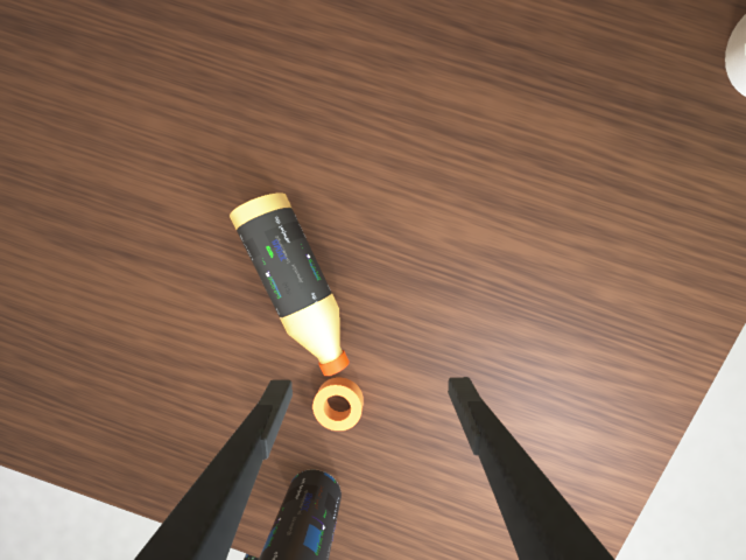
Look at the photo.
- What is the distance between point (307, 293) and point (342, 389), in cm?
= 12.3
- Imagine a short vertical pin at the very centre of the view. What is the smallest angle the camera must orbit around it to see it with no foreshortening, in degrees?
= 80
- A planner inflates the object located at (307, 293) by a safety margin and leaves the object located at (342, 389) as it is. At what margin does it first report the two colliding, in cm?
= 2.1
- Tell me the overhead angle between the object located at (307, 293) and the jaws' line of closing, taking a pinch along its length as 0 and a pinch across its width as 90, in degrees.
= 66
